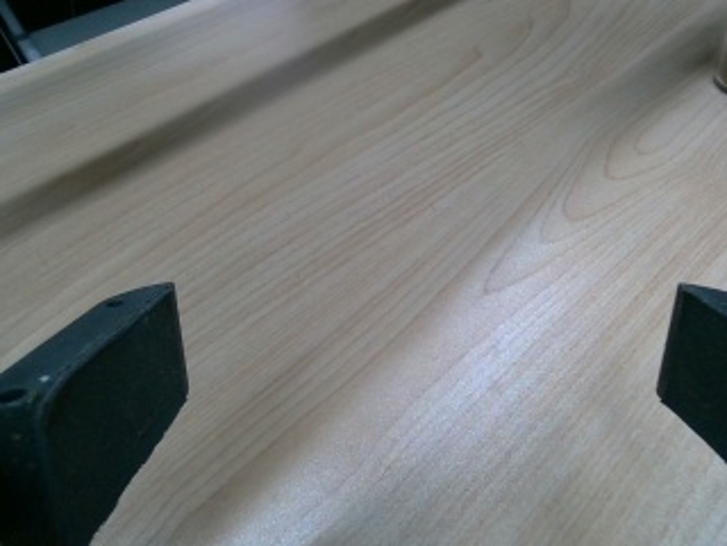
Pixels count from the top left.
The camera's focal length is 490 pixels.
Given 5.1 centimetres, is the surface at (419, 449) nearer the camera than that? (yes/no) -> no
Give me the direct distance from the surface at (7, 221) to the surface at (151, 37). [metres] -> 0.245 metres
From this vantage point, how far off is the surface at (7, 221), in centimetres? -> 23.8 centimetres
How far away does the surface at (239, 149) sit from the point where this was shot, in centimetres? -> 25.1 centimetres
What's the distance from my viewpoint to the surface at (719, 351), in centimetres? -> 7.4 centimetres
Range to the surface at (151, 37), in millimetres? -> 412 millimetres
